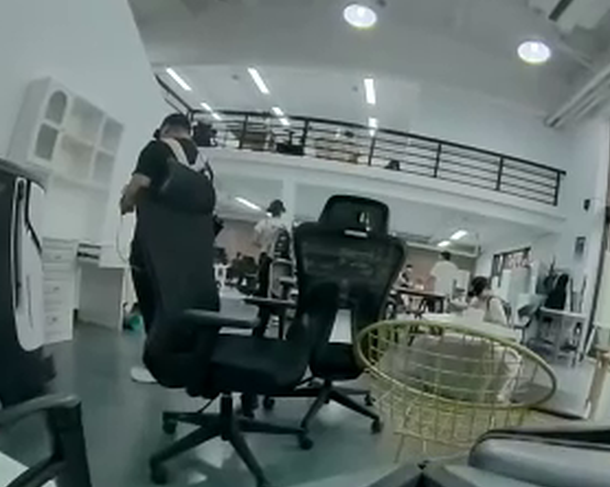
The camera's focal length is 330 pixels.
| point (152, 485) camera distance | 0.94m. |
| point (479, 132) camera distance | 5.39m. |
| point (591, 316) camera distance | 3.69m. |
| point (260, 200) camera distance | 6.54m. |
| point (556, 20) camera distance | 3.12m. |
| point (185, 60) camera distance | 6.63m. |
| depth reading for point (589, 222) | 3.97m. |
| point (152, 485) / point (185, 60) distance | 7.45m. |
